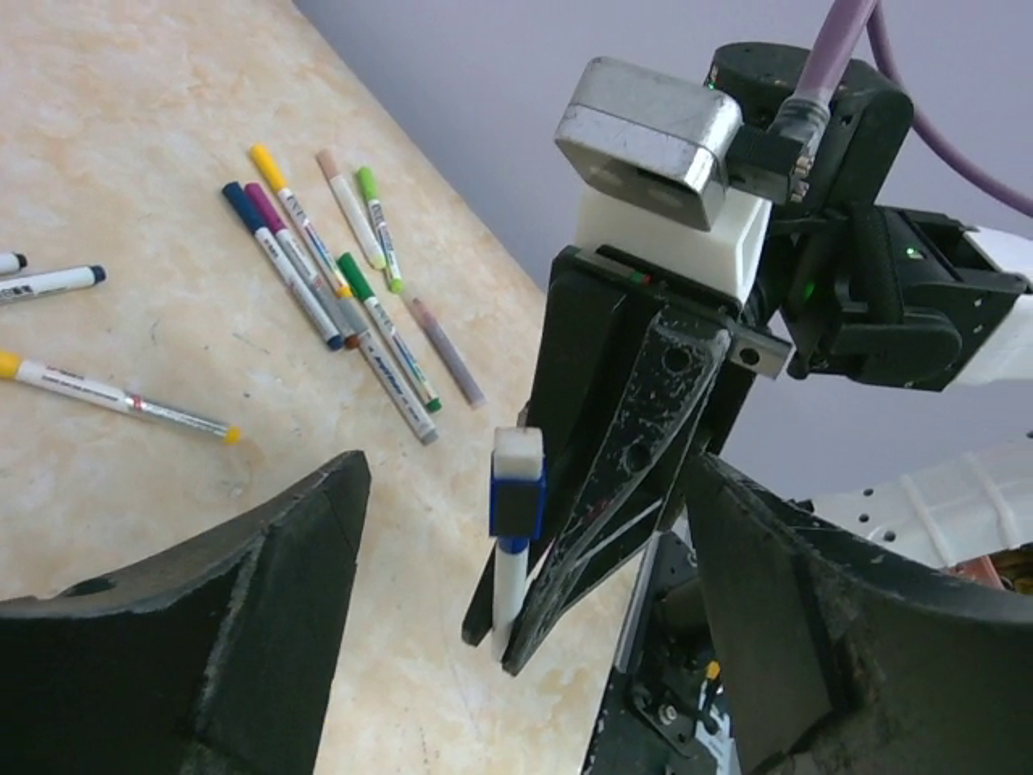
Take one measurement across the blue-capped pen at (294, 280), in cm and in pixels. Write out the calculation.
Physical span ≈ 14.0 cm
Endpoints: (227, 184), (341, 348)
Span in the image = √((341 - 227)² + (348 - 184)²) = 200 px
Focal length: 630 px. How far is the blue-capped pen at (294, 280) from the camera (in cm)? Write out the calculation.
Depth = focal length × physical span / span in the image = 630 × 14.0 / 200 = 44.1 cm
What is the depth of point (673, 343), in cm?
17.9
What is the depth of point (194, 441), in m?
0.327
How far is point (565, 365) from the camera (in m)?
0.198
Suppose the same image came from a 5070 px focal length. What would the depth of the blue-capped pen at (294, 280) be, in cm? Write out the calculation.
Depth = focal length × physical span / span in the image = 5070 × 14.0 / 200 = 354.9 cm
